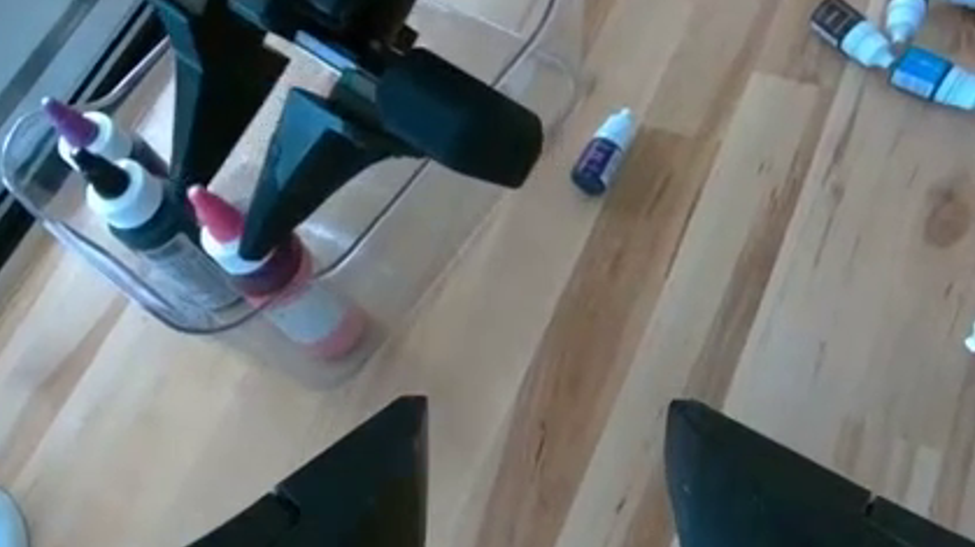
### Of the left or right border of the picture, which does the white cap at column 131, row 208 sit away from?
right

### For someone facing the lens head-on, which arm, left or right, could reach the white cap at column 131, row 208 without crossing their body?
right

